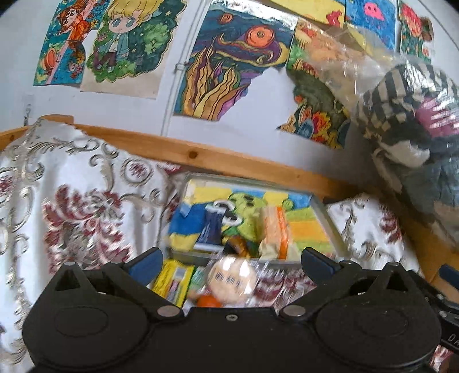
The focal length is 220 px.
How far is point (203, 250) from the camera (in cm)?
33.2
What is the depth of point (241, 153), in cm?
53.5
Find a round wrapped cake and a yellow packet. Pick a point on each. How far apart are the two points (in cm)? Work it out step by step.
Round wrapped cake: pixel (232, 280), depth ≈ 30.0 cm
Yellow packet: pixel (172, 280), depth ≈ 30.1 cm
Difference across the image ≈ 9.2 cm
Depth difference = 30.1 - 30.0 = 0.1 cm
Straight-line distance = sqrt(difference across the image^2 + depth difference^2) = sqrt(9.2^2 + 0.1^2) = 9.2 cm
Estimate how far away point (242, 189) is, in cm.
55.2
